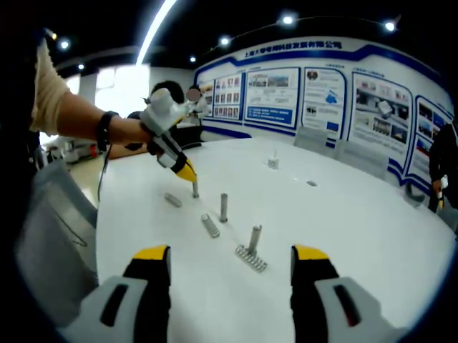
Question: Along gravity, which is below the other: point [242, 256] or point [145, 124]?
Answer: It's point [242, 256].

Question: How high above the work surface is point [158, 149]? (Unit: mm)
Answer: It's 128 millimetres up.

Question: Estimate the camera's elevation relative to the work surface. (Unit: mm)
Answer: It's 191 millimetres up.

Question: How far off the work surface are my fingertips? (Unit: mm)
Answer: The drop is 84 millimetres.

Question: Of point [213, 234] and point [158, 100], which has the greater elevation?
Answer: Point [158, 100] is higher.

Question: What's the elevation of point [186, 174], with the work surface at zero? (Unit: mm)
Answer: Its height is 71 millimetres.

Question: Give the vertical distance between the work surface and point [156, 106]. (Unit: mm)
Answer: It's 207 millimetres up.

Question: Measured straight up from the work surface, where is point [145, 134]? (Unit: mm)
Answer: Its height is 156 millimetres.

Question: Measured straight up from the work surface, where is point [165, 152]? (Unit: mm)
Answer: Its height is 121 millimetres.

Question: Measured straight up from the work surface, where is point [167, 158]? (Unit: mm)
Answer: Its height is 110 millimetres.

